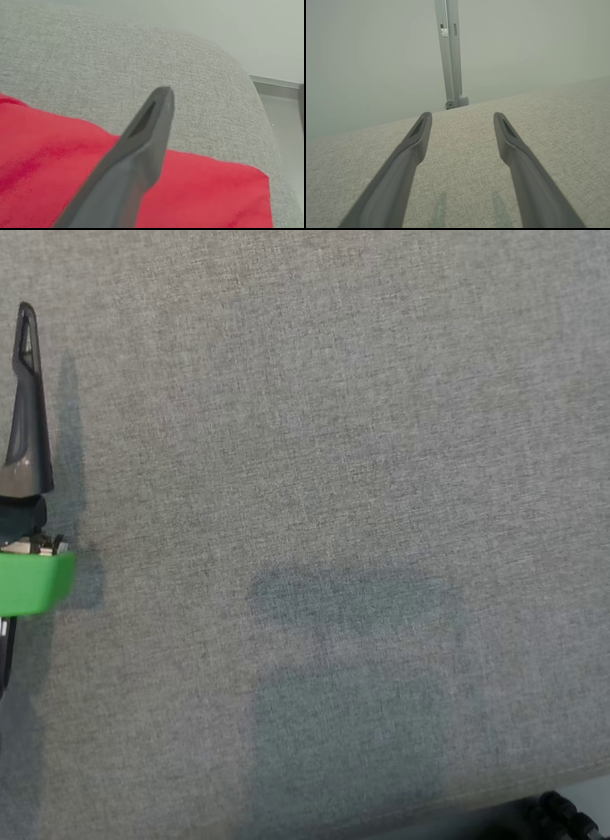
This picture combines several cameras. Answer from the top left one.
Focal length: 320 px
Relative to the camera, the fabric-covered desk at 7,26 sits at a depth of 10.2 in.
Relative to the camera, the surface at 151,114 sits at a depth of 3.9 in.
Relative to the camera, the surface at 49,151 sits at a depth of 6.7 in.
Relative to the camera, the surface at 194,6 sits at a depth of 24.8 in.
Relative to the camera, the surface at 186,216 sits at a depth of 6.6 in.
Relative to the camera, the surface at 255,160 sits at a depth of 9.6 in.
